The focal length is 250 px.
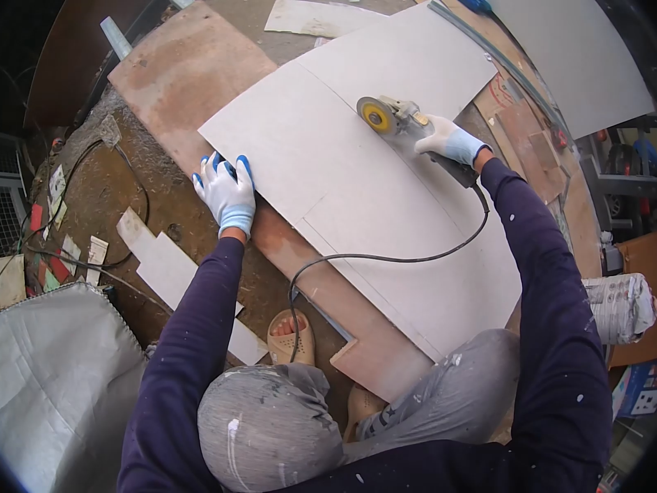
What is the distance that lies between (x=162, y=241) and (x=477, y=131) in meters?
0.977

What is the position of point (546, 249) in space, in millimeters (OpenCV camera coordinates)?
(290, 7, 241)

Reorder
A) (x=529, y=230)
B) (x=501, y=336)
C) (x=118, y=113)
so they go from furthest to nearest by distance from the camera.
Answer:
(x=118, y=113)
(x=501, y=336)
(x=529, y=230)

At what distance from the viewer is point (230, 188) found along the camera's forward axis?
411 millimetres

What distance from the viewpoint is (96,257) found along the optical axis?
515 millimetres

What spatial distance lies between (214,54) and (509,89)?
988 mm

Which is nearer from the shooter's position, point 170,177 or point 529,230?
point 529,230

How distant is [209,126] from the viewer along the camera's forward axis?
429mm

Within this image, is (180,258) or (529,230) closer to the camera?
(529,230)

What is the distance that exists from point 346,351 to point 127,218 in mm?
661

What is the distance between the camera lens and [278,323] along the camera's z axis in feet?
1.930

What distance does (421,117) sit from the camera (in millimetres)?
434

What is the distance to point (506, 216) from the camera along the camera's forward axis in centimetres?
31.4

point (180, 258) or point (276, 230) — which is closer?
point (276, 230)

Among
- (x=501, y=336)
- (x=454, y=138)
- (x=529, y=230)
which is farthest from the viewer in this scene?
(x=454, y=138)

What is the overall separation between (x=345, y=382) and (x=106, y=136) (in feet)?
3.367

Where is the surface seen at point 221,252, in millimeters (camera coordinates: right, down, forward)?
(-164, 10, 366)

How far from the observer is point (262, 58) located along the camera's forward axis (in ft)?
1.477

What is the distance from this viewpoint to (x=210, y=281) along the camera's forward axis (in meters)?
0.311

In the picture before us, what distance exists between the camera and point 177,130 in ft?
1.457

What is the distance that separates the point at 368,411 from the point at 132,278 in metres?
0.743

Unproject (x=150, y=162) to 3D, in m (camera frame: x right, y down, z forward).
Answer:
(-0.471, -0.222, 0.521)

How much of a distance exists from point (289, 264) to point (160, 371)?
33.5 cm
